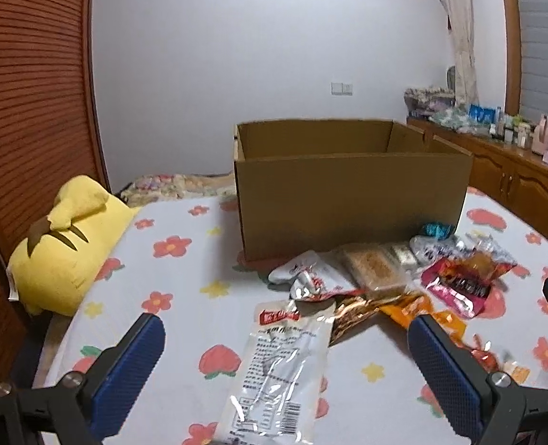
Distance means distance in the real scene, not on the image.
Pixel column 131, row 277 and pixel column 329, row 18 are 2.21 m apart.
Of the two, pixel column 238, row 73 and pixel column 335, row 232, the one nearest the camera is pixel column 335, row 232.
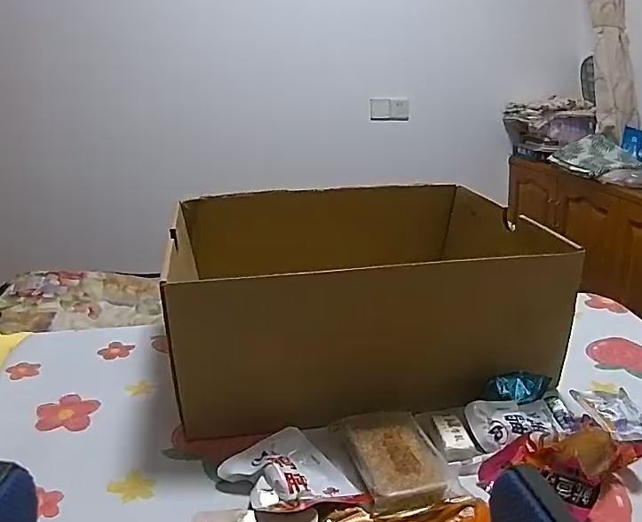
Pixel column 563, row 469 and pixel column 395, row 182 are 2.11 m apart.
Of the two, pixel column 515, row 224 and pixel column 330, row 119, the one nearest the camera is pixel column 515, row 224.
